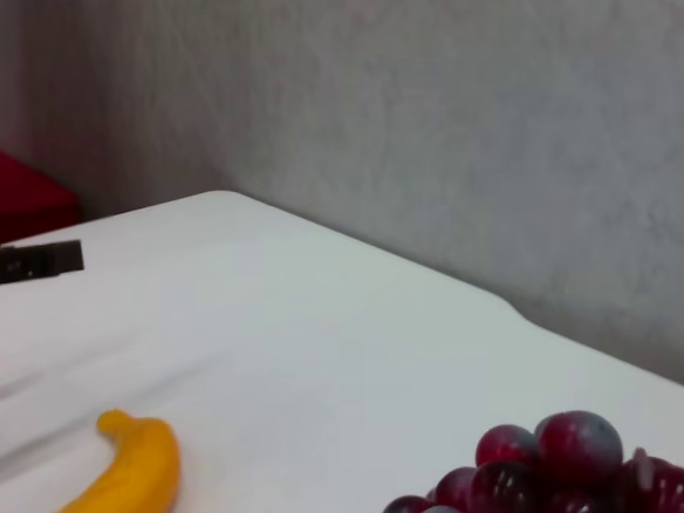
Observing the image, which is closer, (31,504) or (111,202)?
(31,504)

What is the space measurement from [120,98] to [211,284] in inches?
19.77

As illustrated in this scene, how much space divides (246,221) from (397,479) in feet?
1.53

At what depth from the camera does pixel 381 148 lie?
28.66 inches

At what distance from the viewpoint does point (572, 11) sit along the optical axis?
21.65 inches

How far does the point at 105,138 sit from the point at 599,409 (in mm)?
876

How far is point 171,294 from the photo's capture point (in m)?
0.66

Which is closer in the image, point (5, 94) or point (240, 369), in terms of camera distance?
point (240, 369)

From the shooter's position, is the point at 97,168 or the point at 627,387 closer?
the point at 627,387

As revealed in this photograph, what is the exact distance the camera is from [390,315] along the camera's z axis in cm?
64.3

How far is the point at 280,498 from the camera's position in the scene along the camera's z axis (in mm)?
420

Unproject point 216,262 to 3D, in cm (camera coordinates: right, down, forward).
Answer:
(-12.9, 0.7, 72.8)

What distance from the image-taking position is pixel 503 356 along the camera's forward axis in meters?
0.59

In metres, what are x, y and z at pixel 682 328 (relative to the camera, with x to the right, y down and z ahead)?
(0.270, 0.057, 0.566)

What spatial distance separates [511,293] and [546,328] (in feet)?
0.15

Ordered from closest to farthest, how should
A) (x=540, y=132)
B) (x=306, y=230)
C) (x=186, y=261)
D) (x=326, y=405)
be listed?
(x=326, y=405)
(x=540, y=132)
(x=186, y=261)
(x=306, y=230)

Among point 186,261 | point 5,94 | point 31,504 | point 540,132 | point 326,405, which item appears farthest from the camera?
point 5,94

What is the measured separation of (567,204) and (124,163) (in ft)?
2.44

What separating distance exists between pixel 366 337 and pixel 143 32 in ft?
1.94

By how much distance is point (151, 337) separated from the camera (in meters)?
0.58

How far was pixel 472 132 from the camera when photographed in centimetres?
64.4

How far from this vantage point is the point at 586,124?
1.863 ft

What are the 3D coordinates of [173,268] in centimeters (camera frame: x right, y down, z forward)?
(-16.8, 1.2, 71.0)
